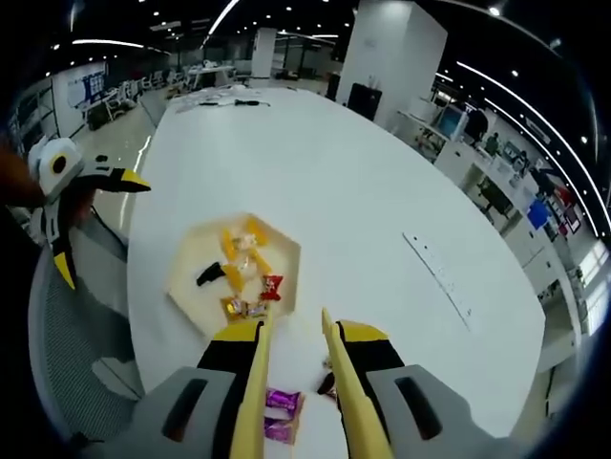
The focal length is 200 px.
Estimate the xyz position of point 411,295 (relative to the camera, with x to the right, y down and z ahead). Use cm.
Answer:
(20.9, 11.7, 33.2)

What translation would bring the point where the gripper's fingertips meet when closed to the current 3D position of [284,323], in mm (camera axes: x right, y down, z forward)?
(-37, 74, 142)

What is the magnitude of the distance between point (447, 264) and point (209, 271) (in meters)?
0.51

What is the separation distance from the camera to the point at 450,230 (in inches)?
19.32

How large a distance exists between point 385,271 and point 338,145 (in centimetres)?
52.0

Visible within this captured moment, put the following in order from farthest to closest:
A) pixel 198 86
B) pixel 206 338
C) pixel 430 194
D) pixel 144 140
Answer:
pixel 198 86 → pixel 144 140 → pixel 430 194 → pixel 206 338

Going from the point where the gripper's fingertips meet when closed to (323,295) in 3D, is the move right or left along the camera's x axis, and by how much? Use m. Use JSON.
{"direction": "right", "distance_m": 0.022}

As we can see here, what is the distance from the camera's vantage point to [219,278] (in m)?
0.29

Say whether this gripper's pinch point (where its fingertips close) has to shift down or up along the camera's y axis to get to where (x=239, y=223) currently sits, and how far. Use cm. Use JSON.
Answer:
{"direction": "up", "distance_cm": 7.4}

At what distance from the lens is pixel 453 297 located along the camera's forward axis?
1.108ft

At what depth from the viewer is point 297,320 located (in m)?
0.28

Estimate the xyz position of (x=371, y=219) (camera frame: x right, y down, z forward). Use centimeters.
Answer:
(16.2, -3.3, 45.0)

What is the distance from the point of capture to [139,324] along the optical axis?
0.695 feet

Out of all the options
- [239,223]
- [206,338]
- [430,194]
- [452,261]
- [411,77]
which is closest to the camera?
[206,338]

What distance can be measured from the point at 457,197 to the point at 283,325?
2.748 ft

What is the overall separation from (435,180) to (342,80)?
2.83 m

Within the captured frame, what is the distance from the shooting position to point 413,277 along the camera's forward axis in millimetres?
359

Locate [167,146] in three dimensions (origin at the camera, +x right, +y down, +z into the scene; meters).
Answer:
(-0.466, -0.301, 0.539)

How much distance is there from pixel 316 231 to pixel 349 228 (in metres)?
0.08

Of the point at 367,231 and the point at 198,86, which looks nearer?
the point at 367,231

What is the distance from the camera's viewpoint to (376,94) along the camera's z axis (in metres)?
2.04

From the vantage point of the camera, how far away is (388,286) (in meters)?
0.34

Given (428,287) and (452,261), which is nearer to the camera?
(428,287)

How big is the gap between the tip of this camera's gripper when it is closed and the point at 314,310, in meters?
0.17

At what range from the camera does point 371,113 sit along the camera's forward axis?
2.29 metres

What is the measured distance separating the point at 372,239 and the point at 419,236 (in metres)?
0.15

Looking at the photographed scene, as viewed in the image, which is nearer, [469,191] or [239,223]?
[239,223]
